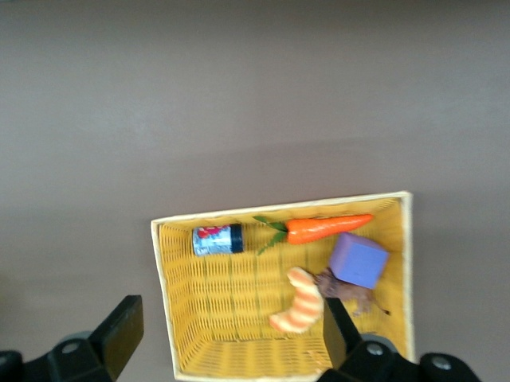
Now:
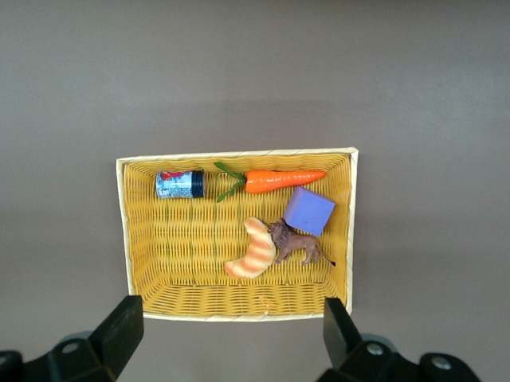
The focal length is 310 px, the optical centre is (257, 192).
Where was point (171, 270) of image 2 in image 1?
[213, 326]
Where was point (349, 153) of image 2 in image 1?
[400, 198]
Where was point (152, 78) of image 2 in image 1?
[181, 129]
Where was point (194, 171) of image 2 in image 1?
[231, 225]
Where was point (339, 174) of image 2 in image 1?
[389, 218]
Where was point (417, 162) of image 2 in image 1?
[475, 197]
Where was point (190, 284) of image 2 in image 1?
[234, 339]
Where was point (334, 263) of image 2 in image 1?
[388, 313]
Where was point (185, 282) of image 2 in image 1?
[228, 338]
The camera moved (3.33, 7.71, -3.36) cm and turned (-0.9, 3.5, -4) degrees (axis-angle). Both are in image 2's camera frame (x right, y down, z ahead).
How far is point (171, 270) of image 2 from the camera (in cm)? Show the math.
Same point in image 1: (213, 326)
Lens distortion: small
Without the rotation = (213, 326) rotated by (0.9, -3.5, 4) degrees = (185, 318)
Shift in y = 318 - 270 = 48 px
Pixels from centre = 318 - 192 = 126 px
Depth = (focal length * move down - pixels from centre * move ahead) / shift = (310 * 7.71 - 126 * (-3.36)) / 48 = (2390.1 - (-423.36)) / 48 = 2813.46 / 48 = 58.6 cm
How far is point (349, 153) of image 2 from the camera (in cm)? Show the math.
Same point in image 1: (400, 198)
Lens distortion: small
Without the rotation = (400, 198) rotated by (0.9, -3.5, 4) degrees = (377, 202)
Shift in y = 202 - 153 = 49 px
Pixels from centre = 202 - 192 = 10 px
Depth = (focal length * move down - pixels from centre * move ahead) / shift = (310 * 7.71 - 10 * (-3.36)) / 49 = (2390.1 - (-33.6)) / 49 = 2423.7 / 49 = 49.5 cm
